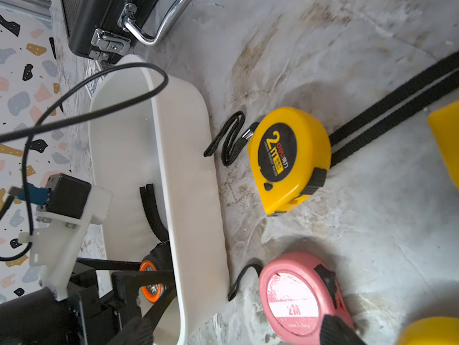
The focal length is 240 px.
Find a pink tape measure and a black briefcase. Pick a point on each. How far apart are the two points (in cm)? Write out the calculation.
Pink tape measure: pixel (298, 284), depth ~ 16.3 cm
Black briefcase: pixel (109, 5), depth ~ 25.6 cm
Offset in the image plane ~ 29.9 cm
Depth offset = 25.6 - 16.3 = 9.3 cm
Distance = sqrt(offset in the image plane**2 + depth offset**2) = sqrt(29.9**2 + 9.3**2) = 31.3 cm
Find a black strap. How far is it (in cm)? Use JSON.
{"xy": [233, 292], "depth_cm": 23.4}
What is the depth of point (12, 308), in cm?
17.4
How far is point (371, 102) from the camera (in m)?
0.140
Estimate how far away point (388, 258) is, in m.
0.143
